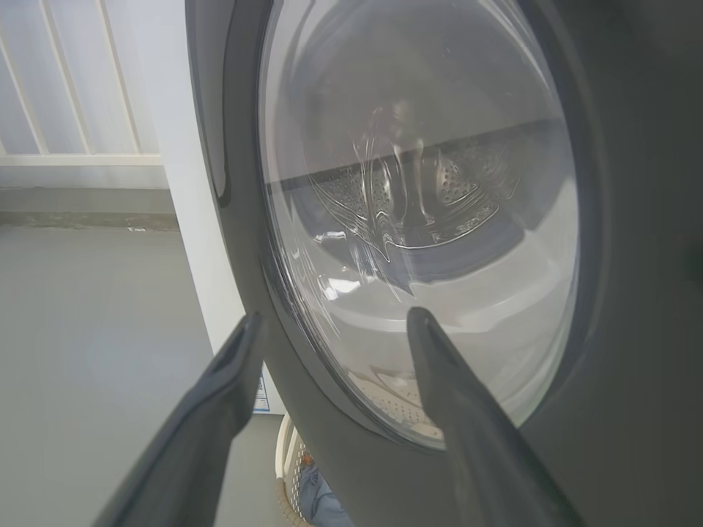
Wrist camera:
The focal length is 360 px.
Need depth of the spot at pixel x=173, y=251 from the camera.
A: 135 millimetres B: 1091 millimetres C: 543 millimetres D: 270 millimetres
B
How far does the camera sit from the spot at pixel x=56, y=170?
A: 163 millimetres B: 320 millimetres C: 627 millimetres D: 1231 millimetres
D
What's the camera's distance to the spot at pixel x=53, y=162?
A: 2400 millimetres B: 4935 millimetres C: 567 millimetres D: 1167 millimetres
D
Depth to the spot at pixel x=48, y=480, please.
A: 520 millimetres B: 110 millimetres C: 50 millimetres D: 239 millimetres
A
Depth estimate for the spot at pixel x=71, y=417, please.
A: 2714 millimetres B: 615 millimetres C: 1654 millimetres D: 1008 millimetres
B
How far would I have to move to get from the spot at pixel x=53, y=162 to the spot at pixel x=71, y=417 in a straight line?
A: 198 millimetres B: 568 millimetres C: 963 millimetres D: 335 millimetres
C
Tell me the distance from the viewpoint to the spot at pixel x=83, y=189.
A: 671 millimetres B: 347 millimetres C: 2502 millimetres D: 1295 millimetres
D
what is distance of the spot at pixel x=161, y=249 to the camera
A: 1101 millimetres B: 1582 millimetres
A
